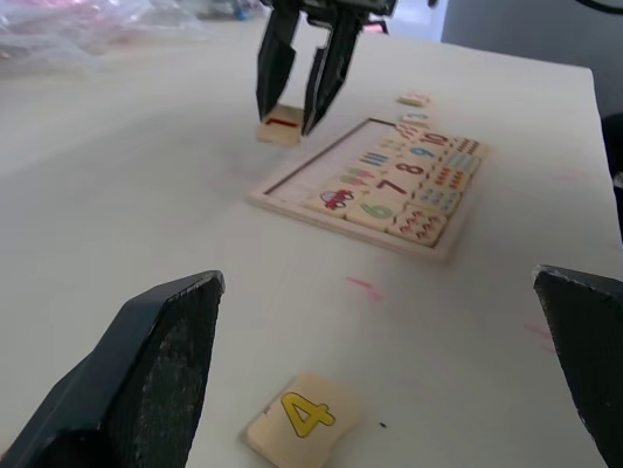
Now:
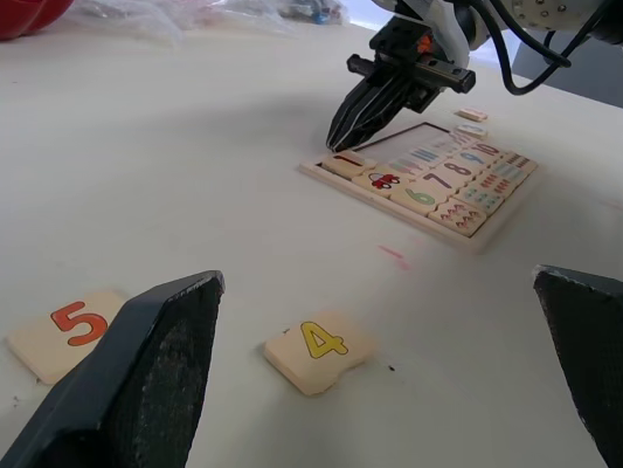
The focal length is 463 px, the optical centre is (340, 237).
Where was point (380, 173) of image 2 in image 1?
[332, 191]
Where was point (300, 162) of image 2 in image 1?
[246, 192]
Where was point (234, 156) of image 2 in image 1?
[176, 201]
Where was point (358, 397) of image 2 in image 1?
out of view
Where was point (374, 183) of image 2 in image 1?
[327, 203]
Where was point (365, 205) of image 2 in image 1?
[323, 232]
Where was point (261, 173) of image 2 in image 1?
[208, 217]
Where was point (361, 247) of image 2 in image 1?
[328, 284]
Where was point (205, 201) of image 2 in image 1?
[154, 265]
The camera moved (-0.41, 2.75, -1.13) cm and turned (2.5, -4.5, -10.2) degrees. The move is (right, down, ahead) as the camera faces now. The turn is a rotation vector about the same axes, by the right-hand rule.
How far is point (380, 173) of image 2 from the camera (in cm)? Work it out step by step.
In image 1: (332, 191)
Lens distortion: small
With the camera's turn undone = (332, 191) rotated by (-2.5, 4.5, 10.2) degrees = (375, 214)
Disparity in y = 214 - 173 = 41 px
Pixels from centre = 214 - 237 = -23 px
Depth = (focal length × move down - pixels from centre × move ahead) / disparity = (463 × 2.75 - (-23) × (-1.13)) / 41 = (1273.25 - 25.99) / 41 = 1247.26 / 41 = 30.4 cm
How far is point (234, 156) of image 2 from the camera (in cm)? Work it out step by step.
In image 1: (176, 201)
Lens distortion: small
With the camera's turn undone = (176, 201) rotated by (-2.5, 4.5, 10.2) degrees = (223, 197)
Disparity in y = 197 - 156 = 41 px
Pixels from centre = 197 - 237 = -40 px
Depth = (focal length × move down - pixels from centre × move ahead) / disparity = (463 × 2.75 - (-40) × (-1.13)) / 41 = (1273.25 - 45.2) / 41 = 1228.05 / 41 = 30.0 cm
